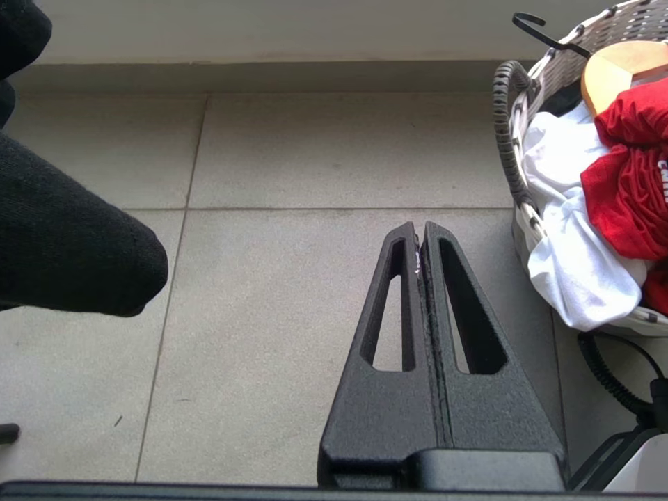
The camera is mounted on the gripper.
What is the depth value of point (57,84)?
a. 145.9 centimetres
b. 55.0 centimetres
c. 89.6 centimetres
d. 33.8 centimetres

c. 89.6 centimetres

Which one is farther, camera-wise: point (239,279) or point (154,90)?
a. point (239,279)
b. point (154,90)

b. point (154,90)

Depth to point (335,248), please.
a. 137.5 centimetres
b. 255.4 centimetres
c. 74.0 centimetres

c. 74.0 centimetres

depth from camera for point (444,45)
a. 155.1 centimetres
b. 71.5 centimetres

b. 71.5 centimetres

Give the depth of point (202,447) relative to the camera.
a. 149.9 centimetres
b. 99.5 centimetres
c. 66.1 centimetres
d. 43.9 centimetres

c. 66.1 centimetres

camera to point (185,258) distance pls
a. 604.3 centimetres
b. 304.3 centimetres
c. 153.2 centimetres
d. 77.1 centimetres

d. 77.1 centimetres

